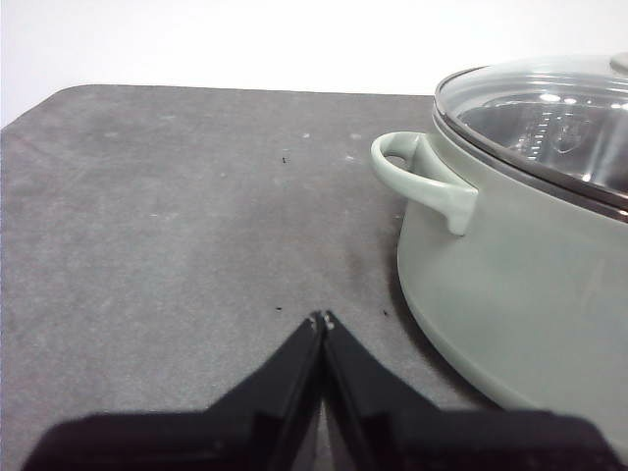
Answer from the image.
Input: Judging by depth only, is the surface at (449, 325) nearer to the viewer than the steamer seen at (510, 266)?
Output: no
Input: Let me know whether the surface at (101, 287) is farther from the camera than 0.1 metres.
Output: yes
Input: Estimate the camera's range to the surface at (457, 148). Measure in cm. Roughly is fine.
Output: 21 centimetres
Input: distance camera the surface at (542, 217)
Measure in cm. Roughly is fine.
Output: 18 centimetres
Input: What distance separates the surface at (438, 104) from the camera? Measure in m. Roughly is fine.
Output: 0.25 metres
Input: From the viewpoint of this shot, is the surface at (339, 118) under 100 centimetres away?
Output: yes
